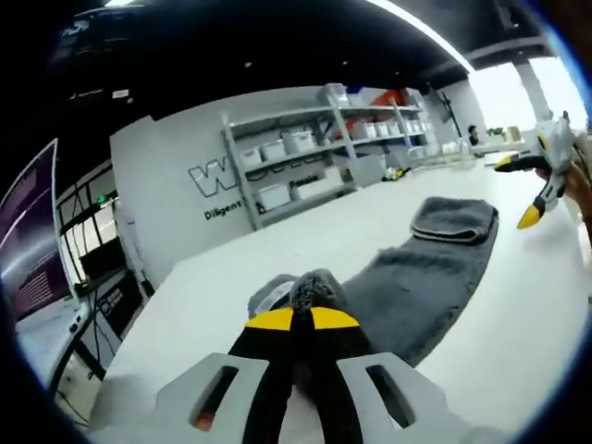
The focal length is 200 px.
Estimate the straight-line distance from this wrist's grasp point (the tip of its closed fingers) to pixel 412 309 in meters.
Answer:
0.147

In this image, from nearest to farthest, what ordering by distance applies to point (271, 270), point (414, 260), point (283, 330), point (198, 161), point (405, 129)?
point (283, 330) → point (414, 260) → point (271, 270) → point (198, 161) → point (405, 129)

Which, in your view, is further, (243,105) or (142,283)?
(243,105)

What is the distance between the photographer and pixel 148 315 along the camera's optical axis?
0.351m

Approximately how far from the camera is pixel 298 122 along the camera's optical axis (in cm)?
274.3

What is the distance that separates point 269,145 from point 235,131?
0.480 meters

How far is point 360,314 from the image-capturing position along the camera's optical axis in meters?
0.207

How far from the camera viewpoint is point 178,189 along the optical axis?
2.213 metres

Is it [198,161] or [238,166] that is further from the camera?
[198,161]

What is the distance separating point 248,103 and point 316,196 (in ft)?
6.047

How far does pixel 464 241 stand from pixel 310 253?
1.133 ft

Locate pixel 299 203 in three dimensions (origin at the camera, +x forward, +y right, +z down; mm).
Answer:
(2367, -12, -217)

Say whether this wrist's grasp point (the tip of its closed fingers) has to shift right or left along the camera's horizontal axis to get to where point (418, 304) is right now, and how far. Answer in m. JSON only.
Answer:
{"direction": "right", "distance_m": 0.137}

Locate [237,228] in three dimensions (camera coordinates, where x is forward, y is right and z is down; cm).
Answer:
(260.4, -86.3, 9.5)

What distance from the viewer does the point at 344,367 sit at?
0.186ft

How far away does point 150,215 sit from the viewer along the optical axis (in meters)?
1.992

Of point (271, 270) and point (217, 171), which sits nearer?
point (271, 270)

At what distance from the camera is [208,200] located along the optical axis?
2.427 meters

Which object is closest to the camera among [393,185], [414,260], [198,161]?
[414,260]

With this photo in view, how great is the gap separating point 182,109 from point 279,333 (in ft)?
10.458

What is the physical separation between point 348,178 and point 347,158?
1.906 feet

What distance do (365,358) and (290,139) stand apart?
246.0cm

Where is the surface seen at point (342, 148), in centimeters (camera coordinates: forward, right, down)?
(304.1, 70.2, -121.4)

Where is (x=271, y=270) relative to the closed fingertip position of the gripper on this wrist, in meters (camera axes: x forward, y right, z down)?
(0.327, -0.065, 0.064)

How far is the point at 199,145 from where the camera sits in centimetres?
233.0

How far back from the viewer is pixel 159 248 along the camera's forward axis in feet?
6.729

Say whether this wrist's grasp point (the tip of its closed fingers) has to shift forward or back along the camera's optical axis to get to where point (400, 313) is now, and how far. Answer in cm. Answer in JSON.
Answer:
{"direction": "forward", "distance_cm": 5.7}
